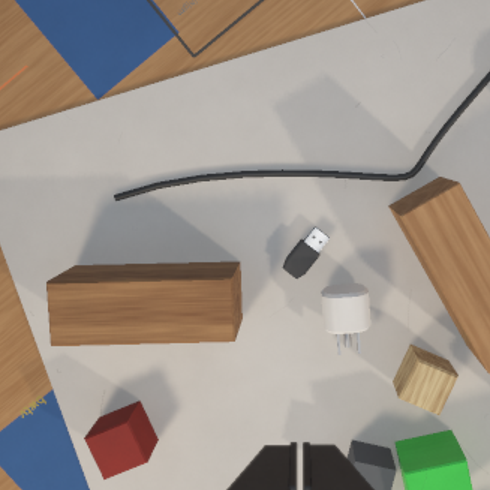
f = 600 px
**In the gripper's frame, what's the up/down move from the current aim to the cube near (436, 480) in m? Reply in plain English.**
In the tool frame, the up-or-down offset from the tool line to the cube near (436, 480) is 0.143 m down.

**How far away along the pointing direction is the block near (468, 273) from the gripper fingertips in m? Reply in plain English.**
The remaining forward travel before the fingers are even with the block near (468, 273) is 0.223 m.

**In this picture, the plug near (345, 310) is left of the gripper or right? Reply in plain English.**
To grasp the plug near (345, 310), the jaws have to slide right.

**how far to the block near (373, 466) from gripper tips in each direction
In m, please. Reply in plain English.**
Using the gripper's own axes, the move from the fingertips to the block near (373, 466) is 0.047 m to the right, 0.141 m down and 0.248 m forward.

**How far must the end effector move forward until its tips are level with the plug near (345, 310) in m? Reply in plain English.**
Depth-wise, along the approach, the plug near (345, 310) lies in front of the fingers by 0.246 m.

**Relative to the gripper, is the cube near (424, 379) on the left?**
No

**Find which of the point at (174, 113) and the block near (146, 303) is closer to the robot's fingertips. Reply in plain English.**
Between the point at (174, 113) and the block near (146, 303), my fingertips are closest to the block near (146, 303).

